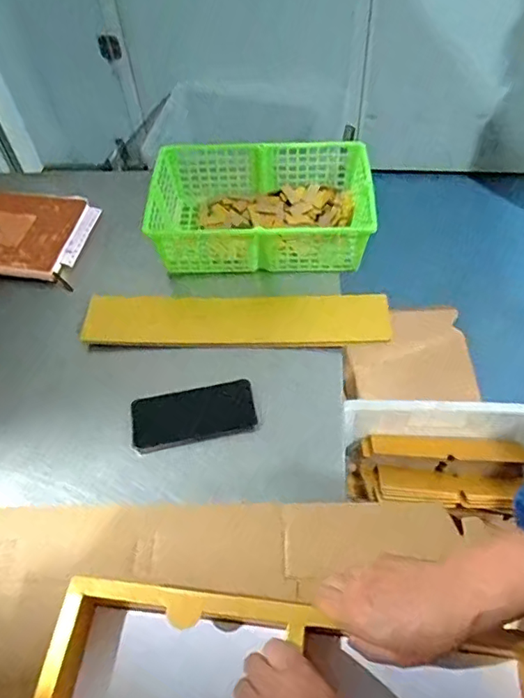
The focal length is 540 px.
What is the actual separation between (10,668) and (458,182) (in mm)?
1826

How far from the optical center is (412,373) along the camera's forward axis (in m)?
1.534

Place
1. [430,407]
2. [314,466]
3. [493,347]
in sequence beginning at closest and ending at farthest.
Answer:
[314,466]
[430,407]
[493,347]

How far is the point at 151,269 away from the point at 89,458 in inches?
12.73

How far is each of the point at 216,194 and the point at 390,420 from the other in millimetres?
672

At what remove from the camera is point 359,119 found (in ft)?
6.324

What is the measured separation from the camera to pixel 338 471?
25.28 inches

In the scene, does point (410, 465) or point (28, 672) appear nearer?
point (28, 672)

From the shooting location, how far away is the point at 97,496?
2.108ft

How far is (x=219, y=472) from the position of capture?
2.125 ft

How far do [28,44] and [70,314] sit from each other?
127.1 cm

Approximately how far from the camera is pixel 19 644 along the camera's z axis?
50.6cm

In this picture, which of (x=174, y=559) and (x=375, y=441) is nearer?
(x=174, y=559)

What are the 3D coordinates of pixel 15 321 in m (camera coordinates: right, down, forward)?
(-0.370, -0.041, 0.805)

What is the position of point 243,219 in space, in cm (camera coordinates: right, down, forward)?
(-3.0, -21.3, 87.8)

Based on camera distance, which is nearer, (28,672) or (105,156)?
(28,672)

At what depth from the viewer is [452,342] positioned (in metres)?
1.528

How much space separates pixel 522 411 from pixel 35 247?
3.475ft

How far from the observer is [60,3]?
1.530m

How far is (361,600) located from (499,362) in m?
1.389

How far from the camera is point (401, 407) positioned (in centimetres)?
123.3

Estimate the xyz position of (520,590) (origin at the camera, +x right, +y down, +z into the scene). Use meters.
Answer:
(0.172, 0.161, 0.358)

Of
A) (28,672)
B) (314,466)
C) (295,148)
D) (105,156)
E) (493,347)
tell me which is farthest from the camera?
(105,156)
